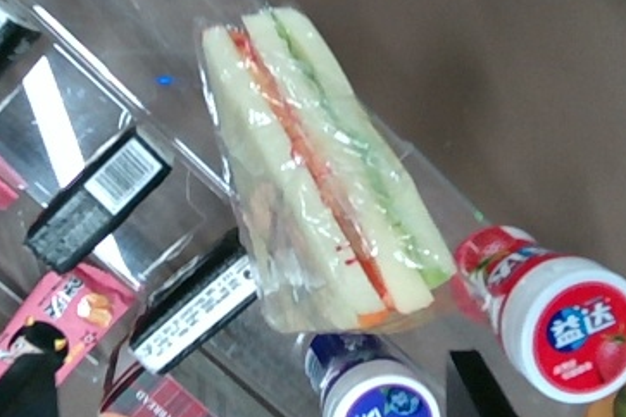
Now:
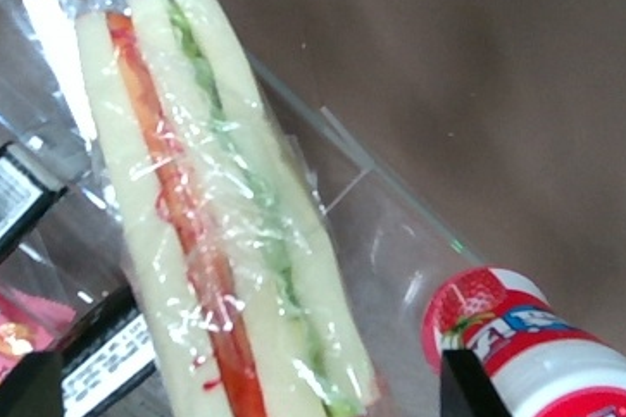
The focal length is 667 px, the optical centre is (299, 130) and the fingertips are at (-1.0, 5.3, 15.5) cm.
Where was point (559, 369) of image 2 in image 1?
[562, 271]
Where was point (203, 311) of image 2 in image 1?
[336, 217]
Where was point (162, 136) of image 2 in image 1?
[286, 111]
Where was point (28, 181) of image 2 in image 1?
[152, 157]
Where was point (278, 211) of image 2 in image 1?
[375, 157]
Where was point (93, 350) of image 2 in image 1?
[194, 295]
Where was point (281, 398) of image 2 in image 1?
[394, 270]
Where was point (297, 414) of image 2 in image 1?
[405, 280]
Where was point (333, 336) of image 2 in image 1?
[422, 234]
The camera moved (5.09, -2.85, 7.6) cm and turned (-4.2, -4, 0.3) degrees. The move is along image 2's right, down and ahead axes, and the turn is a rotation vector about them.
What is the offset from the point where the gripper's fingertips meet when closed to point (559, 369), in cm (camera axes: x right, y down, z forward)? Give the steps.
Same point in image 1: (562, 271)
Lens distortion: small
Corrected for the turn = (562, 271) rotated by (4.2, 4, -0.3) degrees = (614, 223)
Disparity in y = 223 - 369 = -146 px
Pixels from centre = 223 - 130 = 93 px
Depth = (focal length · move down - pixels from centre · move ahead) / disparity = (667 · (-2.85) - 93 · 7.6) / (-146) = (-1900.95 - 706.8) / (-146) = -2607.75 / (-146) = 17.9 cm
Right of the camera = (x - centre x) · depth / focal length = (559 - 299) · 17.9 / 667 = 7.0 cm
Down from the camera = (y - centre y) · depth / focal length = (369 - 130) · 17.9 / 667 = 6.4 cm
From the fingertips = (right, down, depth) - fingertips = (7.0, 6.4, 17.9) - (-1.0, 5.3, 15.5) = (8.0, 1.1, 2.4) cm
Is that point where the fingertips would close? no
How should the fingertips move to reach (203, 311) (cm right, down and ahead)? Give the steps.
Same point in image 1: (336, 217)
Lens distortion: small
Corrected for the turn = (336, 217) rotated by (4.2, 4, -0.3) degrees = (383, 168)
Disparity in x = 383 - 203 = 180 px
Pixels from centre = 383 - 299 = 84 px
Depth = (focal length · move right - pixels from centre · move ahead) / disparity = (667 · 5.09 - 84 · 7.6) / 180 = (3395.03 - 638.4) / 180 = 2756.63 / 180 = 15.3 cm
Right of the camera = (x - centre x) · depth / focal length = (203 - 299) · 15.3 / 667 = -2.2 cm
Down from the camera = (y - centre y) · depth / focal length = (311 - 130) · 15.3 / 667 = 4.2 cm
From the fingertips = (right, down, depth) - fingertips = (-2.2, 4.2, 15.3) - (-1.0, 5.3, 15.5) = (-1.2, -1.1, -0.2) cm
Is that point where the fingertips would close? maybe
